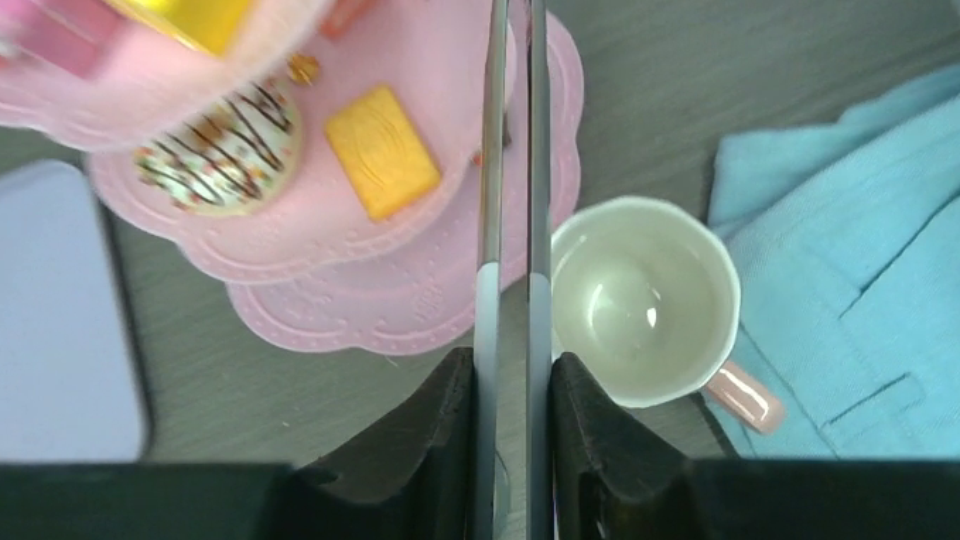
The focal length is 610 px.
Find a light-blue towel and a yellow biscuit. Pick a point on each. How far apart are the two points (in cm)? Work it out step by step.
Light-blue towel: at (919, 222), depth ≈ 29.6 cm
Yellow biscuit: at (373, 140), depth ≈ 26.0 cm
Gap in the image plane ≈ 25.9 cm
Depth gap = 29.6 - 26.0 = 3.6 cm
Total distance = √(gap in the image plane² + depth gap²) = √(25.9² + 3.6²) = 26.1 cm
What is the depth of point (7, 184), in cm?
42.4
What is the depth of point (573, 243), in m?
0.26
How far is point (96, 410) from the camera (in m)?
0.39
